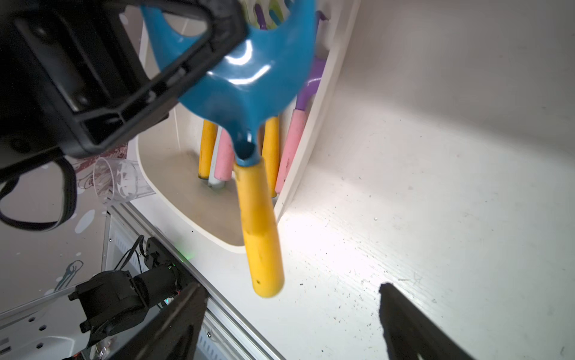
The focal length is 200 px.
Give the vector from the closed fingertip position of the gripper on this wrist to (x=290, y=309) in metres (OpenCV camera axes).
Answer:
(0.004, 0.127, 0.199)

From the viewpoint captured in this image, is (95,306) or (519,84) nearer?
(519,84)

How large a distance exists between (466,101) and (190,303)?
0.256 m

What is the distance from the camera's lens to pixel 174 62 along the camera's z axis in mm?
74

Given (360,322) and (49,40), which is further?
(360,322)

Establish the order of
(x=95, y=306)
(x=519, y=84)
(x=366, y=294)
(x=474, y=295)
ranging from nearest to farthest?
(x=519, y=84) < (x=474, y=295) < (x=366, y=294) < (x=95, y=306)

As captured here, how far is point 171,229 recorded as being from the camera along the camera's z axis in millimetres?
417

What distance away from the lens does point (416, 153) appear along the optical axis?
0.679ft

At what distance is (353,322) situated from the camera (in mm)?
252

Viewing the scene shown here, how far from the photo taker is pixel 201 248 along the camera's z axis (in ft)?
1.235

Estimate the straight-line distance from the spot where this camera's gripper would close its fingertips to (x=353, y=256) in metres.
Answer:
0.175

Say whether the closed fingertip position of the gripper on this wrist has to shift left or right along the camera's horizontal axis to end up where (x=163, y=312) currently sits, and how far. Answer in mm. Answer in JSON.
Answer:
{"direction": "left", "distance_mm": 46}

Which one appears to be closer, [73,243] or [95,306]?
[95,306]

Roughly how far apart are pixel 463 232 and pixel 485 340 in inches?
3.89

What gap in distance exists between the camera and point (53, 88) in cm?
7.2

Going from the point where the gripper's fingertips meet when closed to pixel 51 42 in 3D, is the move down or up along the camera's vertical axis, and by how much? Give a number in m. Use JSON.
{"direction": "up", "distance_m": 0.095}

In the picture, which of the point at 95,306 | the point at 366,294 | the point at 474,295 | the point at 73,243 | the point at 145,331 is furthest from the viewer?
the point at 73,243

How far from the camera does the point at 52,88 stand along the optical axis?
0.237 feet

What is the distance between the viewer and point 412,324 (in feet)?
0.230

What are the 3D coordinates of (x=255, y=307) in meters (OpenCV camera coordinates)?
(-0.051, 0.193, 0.326)

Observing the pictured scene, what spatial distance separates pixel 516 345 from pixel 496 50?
24.6 centimetres

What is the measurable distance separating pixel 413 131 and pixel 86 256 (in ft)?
2.534

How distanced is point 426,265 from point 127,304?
0.412 m

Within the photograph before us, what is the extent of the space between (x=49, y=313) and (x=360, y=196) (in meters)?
0.408

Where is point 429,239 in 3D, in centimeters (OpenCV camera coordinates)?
(14.7, 5.8, 20.8)

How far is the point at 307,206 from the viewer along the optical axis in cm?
26.9

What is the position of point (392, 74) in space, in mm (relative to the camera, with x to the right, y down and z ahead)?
(111, -101, 211)
